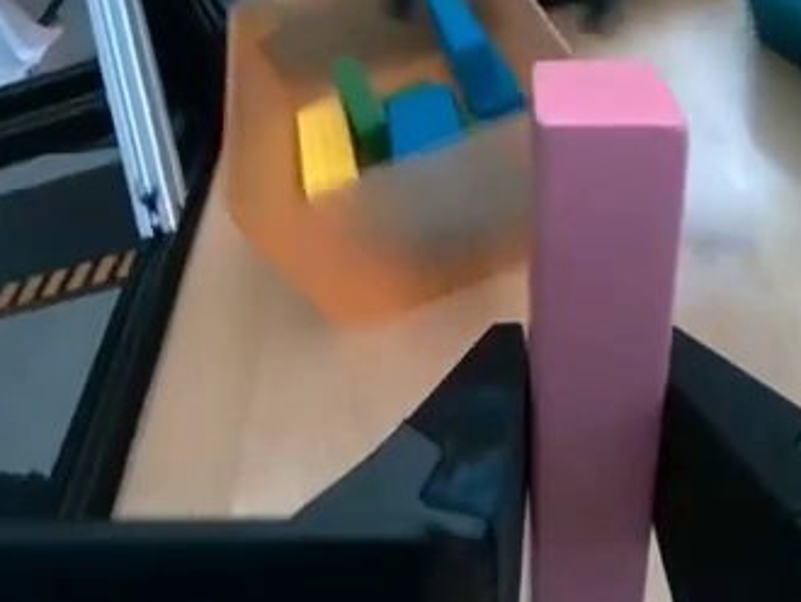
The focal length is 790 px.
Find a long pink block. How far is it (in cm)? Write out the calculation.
Position in the image: (598, 326)
Endpoints: (529, 367), (668, 368)
Apparent size = sqrt((668 - 529)^2 + (368 - 367)^2) = 139 px
Real size: about 1.5 cm
Depth = focal length * real size / apparent size = 790 * 1.5 / 139 = 8.5 cm
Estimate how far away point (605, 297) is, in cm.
8.0
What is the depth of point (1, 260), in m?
1.936
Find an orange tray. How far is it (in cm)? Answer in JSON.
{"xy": [358, 263], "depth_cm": 27.5}
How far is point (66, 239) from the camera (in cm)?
192.2
